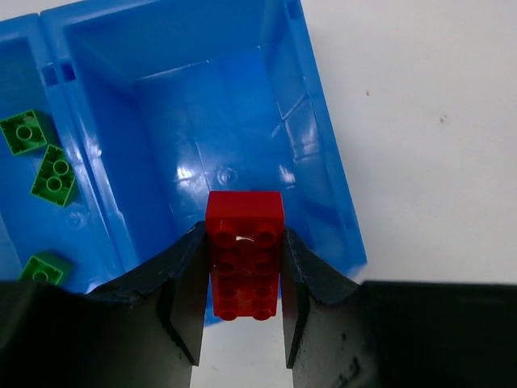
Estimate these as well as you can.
**Question:** Which fits the blank to make this false, closer to or farther from: 'the small green brick at pixel (47, 267) is ___ the camera than the red lego at pixel (245, 220)'?
a) farther from
b) closer to
**Answer:** b

**Question:** Suppose another picture is butted against this photo's left edge. Is the small green brick at pixel (47, 267) nearer that shared border than the opposite edge?
a) yes
b) no
**Answer:** a

**Question:** If someone blew on the blue bin at pixel (178, 100) from the side facing the middle of the photo, which way would it drift in the image, left or right?
a) left
b) right
**Answer:** a

**Question:** Suppose the picture is rotated 270 degrees clockwise. Is the blue bin at pixel (178, 100) then in the top or bottom half?
a) bottom
b) top
**Answer:** a

**Question:** If I poke the left side of the red lego at pixel (245, 220), as seen in the image, does it move closer to the small green brick at pixel (47, 267)?
a) no
b) yes
**Answer:** a

